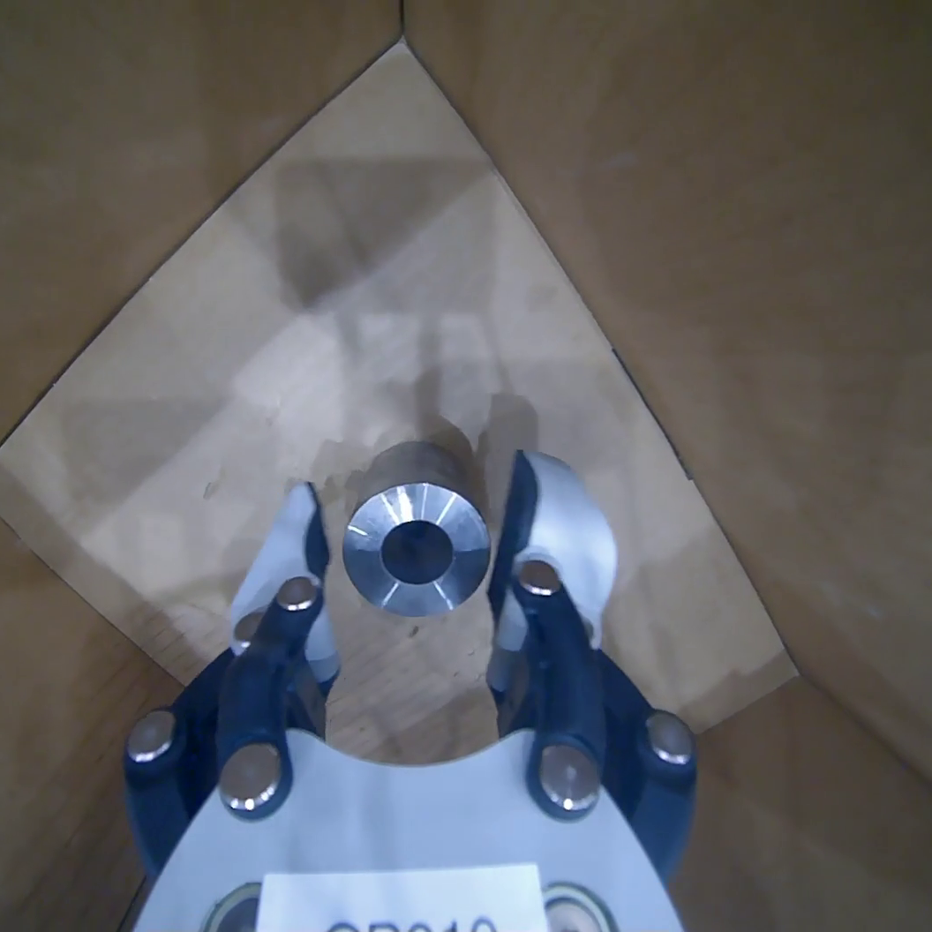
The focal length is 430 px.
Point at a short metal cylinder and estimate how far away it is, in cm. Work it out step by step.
Pixel: (417, 537)
Edge pixels: (356, 508), (488, 554)
Apparent size = sqrt((488 - 356)**2 + (554 - 508)**2) = 140 px
Real size ~ 3.6 cm
Distance from the camera = focal length * real size / apparent size = 430 * 3.6 / 140 = 11.1 cm
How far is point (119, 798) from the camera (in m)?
0.14
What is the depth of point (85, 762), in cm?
13.6
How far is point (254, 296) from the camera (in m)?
0.14
